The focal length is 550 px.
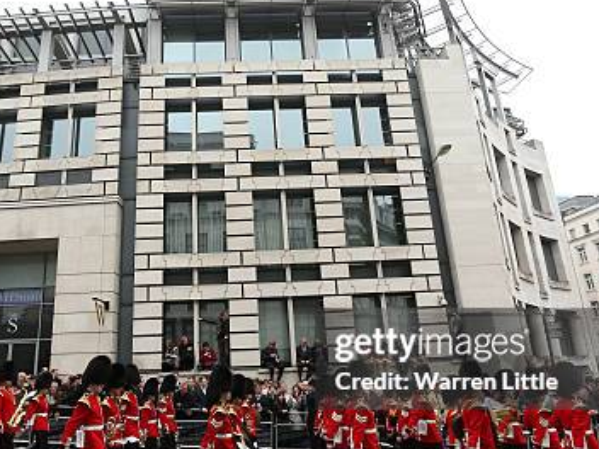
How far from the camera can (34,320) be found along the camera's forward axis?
22.1 meters

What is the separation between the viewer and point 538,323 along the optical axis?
41.6 ft

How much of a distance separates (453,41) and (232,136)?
12.5 m

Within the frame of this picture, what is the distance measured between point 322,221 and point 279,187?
2.30 m

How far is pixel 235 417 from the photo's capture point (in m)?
8.53

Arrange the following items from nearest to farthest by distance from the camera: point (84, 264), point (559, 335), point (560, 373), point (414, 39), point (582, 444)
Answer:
1. point (582, 444)
2. point (560, 373)
3. point (559, 335)
4. point (84, 264)
5. point (414, 39)

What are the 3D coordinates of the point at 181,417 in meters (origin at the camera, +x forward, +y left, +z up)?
(15.97, 3.52, -5.74)

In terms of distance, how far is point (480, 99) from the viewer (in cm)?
3058

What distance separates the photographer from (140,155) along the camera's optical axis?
922 inches

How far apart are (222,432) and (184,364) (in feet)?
41.4

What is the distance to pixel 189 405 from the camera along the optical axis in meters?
16.3

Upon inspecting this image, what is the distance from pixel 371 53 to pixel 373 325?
17810mm

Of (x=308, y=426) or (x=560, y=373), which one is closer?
(x=560, y=373)

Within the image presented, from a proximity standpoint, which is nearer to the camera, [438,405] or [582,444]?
[582,444]

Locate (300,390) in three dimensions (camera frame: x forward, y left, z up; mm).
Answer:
(17846, 19, -5338)

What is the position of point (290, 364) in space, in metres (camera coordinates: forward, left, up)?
(21.53, 0.42, -5.46)

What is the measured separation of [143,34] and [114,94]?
3862 millimetres

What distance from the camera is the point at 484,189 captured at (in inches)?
982

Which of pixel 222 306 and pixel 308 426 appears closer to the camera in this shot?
pixel 308 426

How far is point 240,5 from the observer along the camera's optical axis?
26193mm

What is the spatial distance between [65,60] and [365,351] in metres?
22.0

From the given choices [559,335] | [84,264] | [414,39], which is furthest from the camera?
[414,39]

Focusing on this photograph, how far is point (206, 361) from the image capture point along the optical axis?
20.3 m
